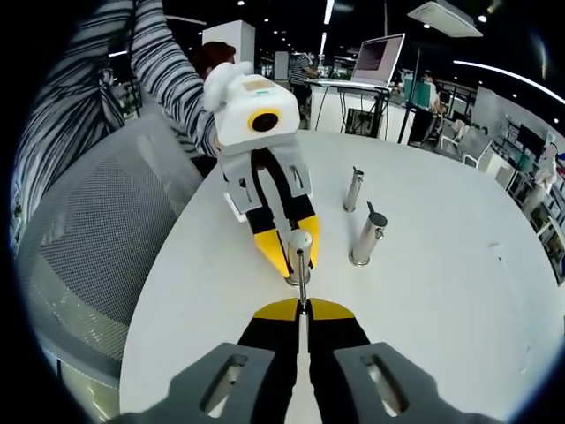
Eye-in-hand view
depth of pixel (335, 208)
Measure in millimeters. A rough figure will do. Just the number.
Answer:
272
Guess how far pixel (144, 229) is from the lens. Measure in millimeters. A rough figure will do. Just the number.
Answer:
224
How far are pixel (335, 208) and pixel (144, 229) from each other in millimeters? A rough figure will do. Just the number.
Answer:
302
Farther one, pixel (431, 268) or pixel (424, 100)?
Answer:
pixel (424, 100)
How far into the scene is pixel (139, 264), counting from the camera in millimeters? A rough figure will do. Just the number.
Answer:
198
